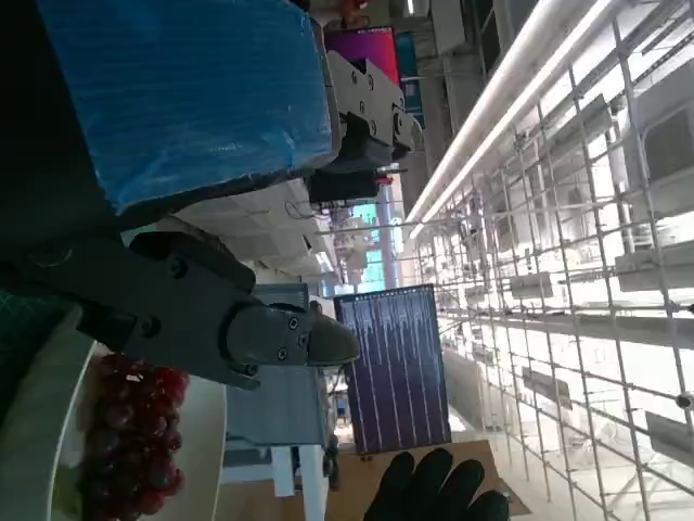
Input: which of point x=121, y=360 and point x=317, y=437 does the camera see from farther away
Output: point x=317, y=437
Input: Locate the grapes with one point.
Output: x=131, y=435
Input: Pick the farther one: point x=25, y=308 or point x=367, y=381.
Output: point x=367, y=381
